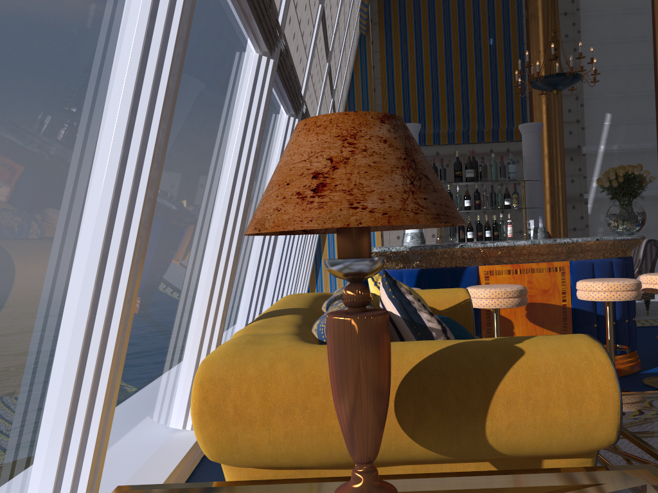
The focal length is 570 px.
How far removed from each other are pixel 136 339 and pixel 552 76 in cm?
1640

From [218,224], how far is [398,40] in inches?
332

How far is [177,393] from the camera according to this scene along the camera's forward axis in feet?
8.55

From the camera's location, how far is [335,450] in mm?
1300

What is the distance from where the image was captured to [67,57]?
64.5 feet

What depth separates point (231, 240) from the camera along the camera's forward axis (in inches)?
126

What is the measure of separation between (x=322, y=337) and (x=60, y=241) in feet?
62.5

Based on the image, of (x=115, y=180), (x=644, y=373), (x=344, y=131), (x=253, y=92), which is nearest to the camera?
(x=344, y=131)

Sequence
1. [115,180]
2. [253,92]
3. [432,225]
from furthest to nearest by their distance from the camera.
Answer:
[253,92] > [115,180] > [432,225]

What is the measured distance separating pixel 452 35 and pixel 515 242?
25.0 feet

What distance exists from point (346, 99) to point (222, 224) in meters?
8.02

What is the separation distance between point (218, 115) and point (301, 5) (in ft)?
58.7

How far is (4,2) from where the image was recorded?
19.2 m

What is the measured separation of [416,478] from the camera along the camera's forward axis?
4.23ft

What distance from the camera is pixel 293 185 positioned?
102 centimetres

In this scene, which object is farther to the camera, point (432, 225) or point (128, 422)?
point (128, 422)

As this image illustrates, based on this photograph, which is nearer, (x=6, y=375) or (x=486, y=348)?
(x=486, y=348)

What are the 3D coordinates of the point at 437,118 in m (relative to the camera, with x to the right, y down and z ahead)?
(1.77, -2.48, 10.54)

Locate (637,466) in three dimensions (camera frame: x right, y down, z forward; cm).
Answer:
(67, 49, 130)

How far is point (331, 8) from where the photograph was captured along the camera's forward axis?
5.61 metres

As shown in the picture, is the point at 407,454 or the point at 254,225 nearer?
the point at 254,225

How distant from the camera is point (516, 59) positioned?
34.4 ft

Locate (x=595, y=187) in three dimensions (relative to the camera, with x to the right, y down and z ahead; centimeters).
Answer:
(469, -119, 1050)
